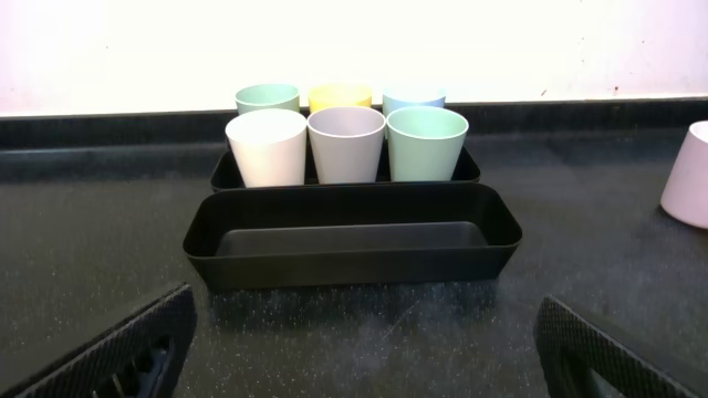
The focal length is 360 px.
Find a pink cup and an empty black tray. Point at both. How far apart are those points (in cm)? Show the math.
Pink cup: pixel (690, 171), depth ≈ 33.4 cm
Empty black tray: pixel (354, 265), depth ≈ 27.1 cm
Gap across the image ≈ 32.7 cm
Depth gap = 33.4 - 27.1 = 6.3 cm
Total distance = sqrt(gap across the image^2 + depth gap^2) = sqrt(32.7^2 + 6.3^2) = 33.3 cm
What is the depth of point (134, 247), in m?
0.328
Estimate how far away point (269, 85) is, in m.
0.425
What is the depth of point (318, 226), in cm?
35.0
